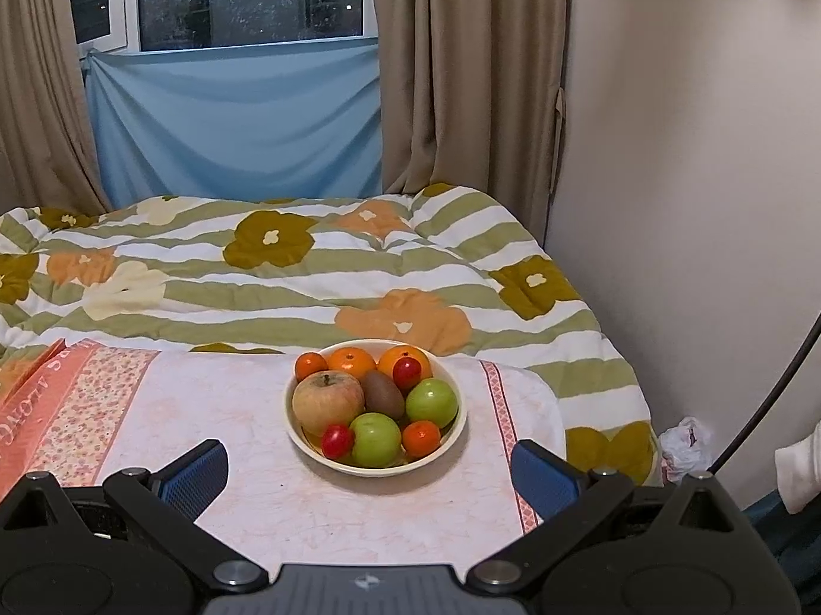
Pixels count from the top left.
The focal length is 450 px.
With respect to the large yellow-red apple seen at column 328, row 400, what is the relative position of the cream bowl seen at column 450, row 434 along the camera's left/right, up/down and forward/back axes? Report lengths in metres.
0.12m to the right, then 0.04m down, then 0.02m forward
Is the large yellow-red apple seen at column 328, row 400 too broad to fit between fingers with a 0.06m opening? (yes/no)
yes
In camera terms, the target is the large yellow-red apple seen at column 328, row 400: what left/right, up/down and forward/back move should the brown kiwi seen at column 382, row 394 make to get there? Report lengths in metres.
0.05m to the left, then 0.00m down, then 0.03m back
